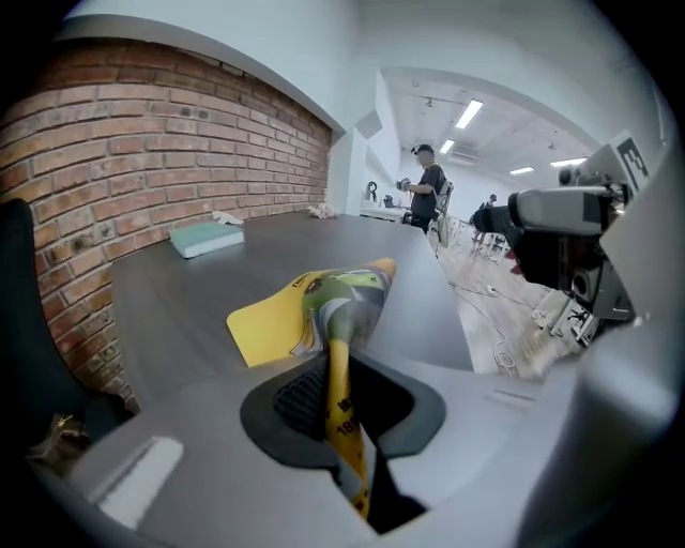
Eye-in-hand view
farther target (the surface at column 476, row 337, the person at pixel column 425, row 187): The person at pixel column 425, row 187
farther target (the surface at column 369, row 196, the surface at column 259, row 134): The surface at column 369, row 196
farther target (the surface at column 453, row 240, the surface at column 346, row 137): The surface at column 453, row 240
farther target (the surface at column 270, row 284, the surface at column 414, row 140): The surface at column 414, row 140
estimated 3D distance, the person at pixel column 425, row 187 to the surface at column 259, row 134: 1.70 meters
straight-line distance the surface at column 453, row 240 to the surface at column 270, row 284: 6.08 meters
the surface at column 346, row 137 to the surface at column 476, row 337 straight line: 2.04 meters
estimated 3D distance, the surface at column 414, row 140 to the surface at column 369, row 196: 4.25 meters
